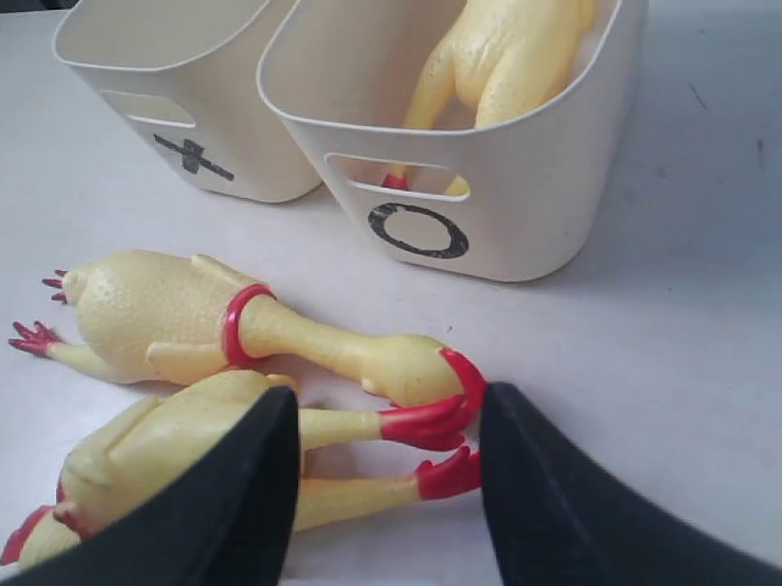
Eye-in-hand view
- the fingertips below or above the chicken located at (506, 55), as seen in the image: below
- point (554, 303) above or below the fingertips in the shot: above
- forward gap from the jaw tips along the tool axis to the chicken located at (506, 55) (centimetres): 26.9
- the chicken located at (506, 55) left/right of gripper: right
